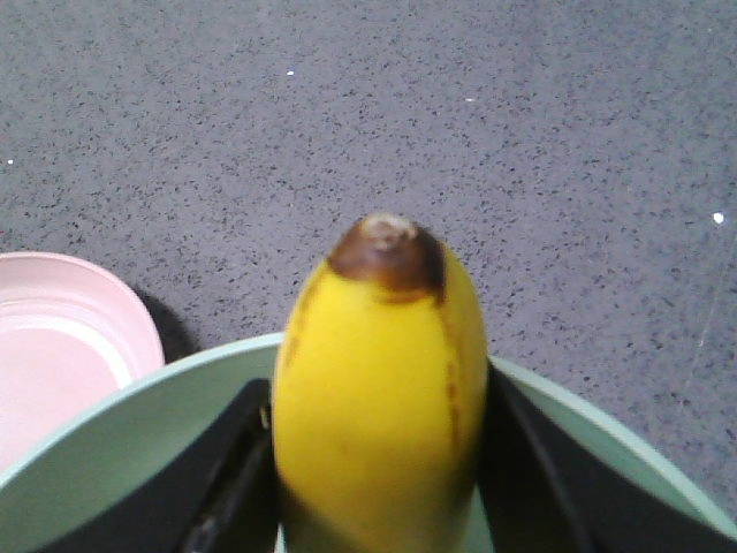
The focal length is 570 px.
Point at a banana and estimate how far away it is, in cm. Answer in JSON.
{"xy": [380, 380], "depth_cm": 7.9}
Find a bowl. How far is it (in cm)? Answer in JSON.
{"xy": [127, 438], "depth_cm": 15.1}
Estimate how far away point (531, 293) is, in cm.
26.6
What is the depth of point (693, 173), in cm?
29.9
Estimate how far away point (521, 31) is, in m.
0.40
